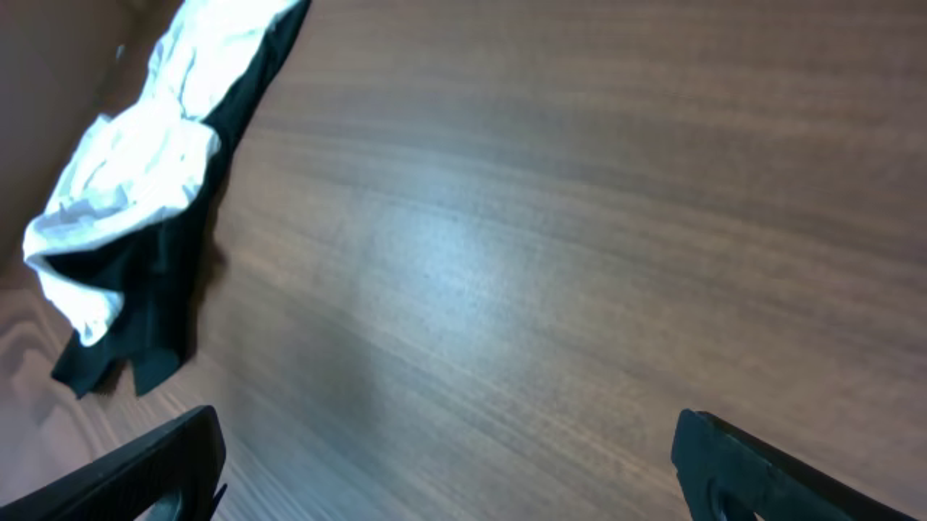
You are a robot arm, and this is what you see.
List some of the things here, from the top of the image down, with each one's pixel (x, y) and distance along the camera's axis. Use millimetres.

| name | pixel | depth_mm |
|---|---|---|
| white cloth | [135, 170] | 509 |
| black cloth | [155, 267] | 424 |

